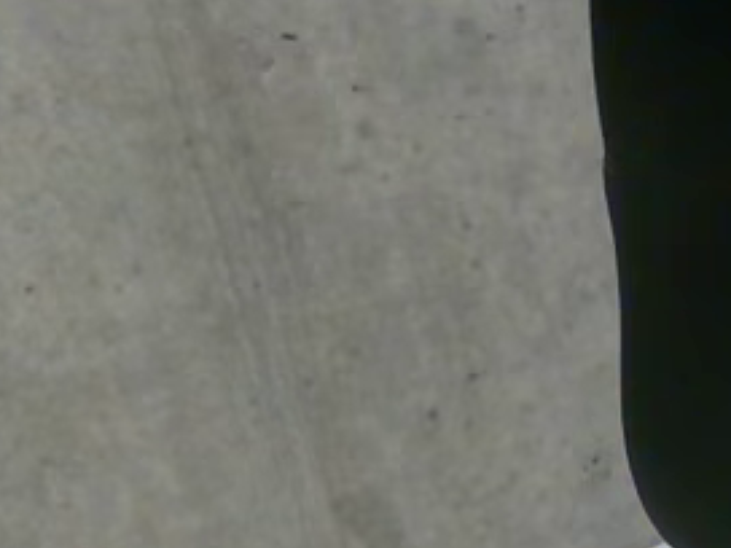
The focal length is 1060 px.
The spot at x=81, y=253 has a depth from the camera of 0.65 meters.
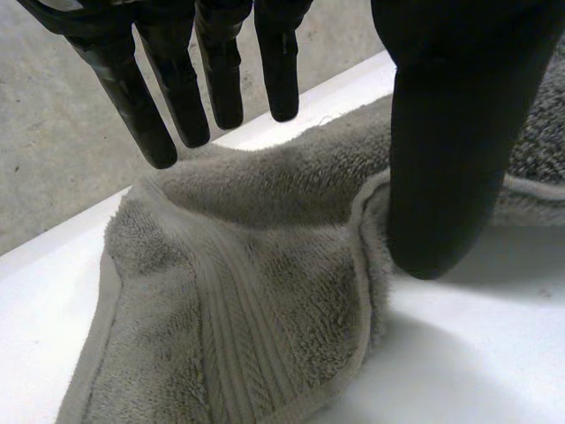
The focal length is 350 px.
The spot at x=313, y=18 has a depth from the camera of 0.77 meters.
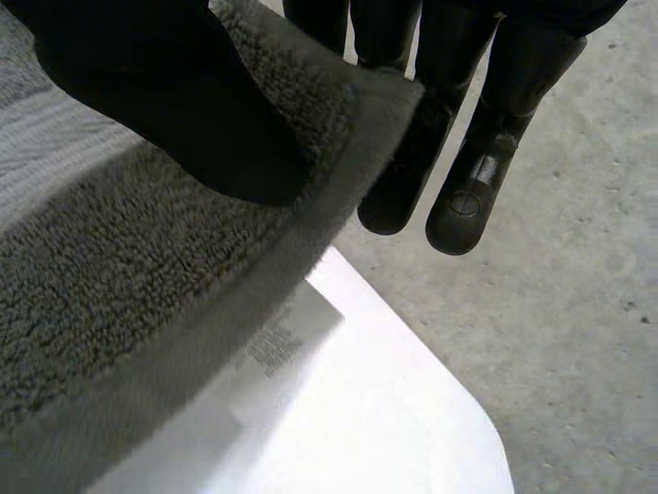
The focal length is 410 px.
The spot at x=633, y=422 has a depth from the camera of 0.48 meters.
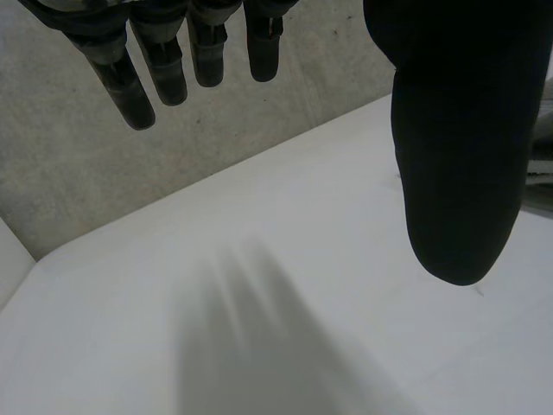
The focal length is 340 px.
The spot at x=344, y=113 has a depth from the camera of 0.70 meters.
